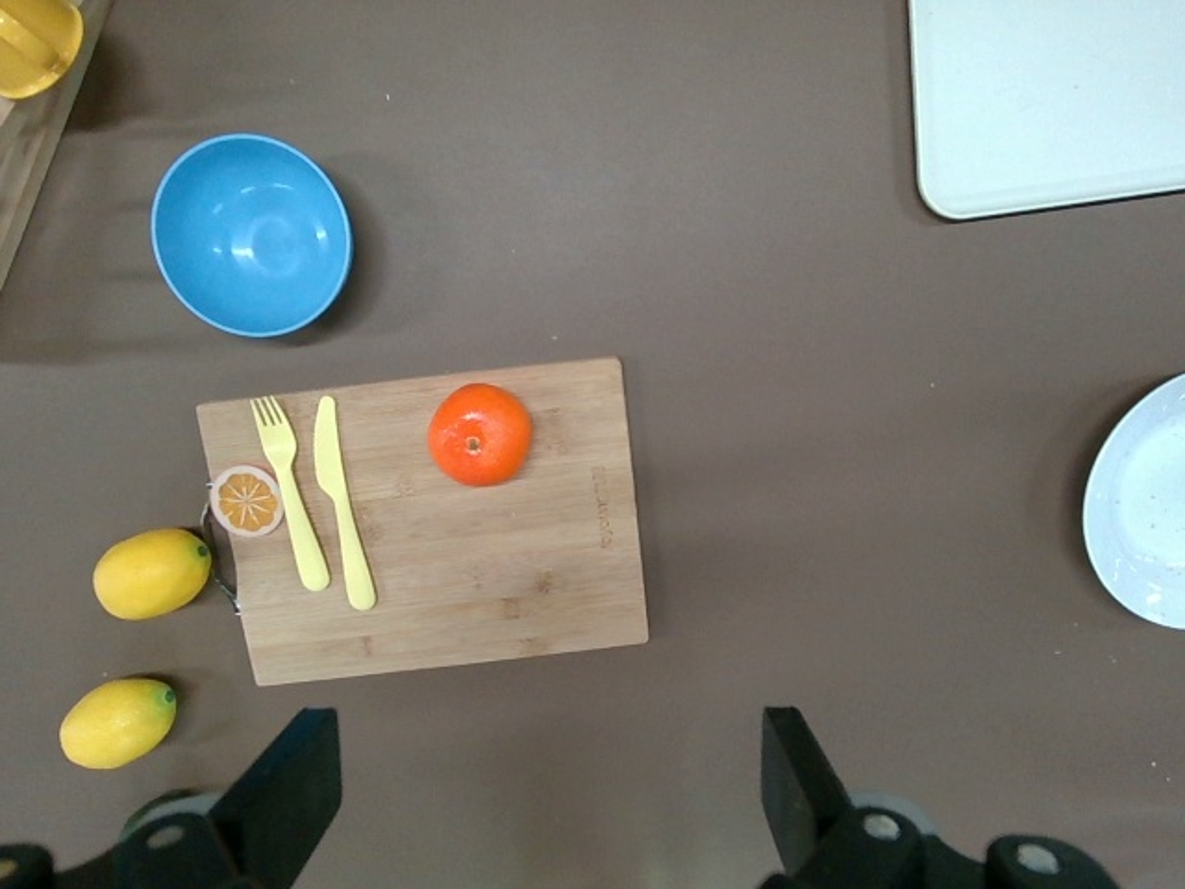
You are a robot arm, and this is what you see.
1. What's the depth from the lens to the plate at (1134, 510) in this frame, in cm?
59.8
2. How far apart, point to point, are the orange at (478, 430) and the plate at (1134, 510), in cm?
54.7
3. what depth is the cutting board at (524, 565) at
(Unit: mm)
581
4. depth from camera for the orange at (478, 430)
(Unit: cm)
50.5
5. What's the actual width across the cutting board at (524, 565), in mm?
324
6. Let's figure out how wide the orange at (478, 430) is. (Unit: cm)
7.4
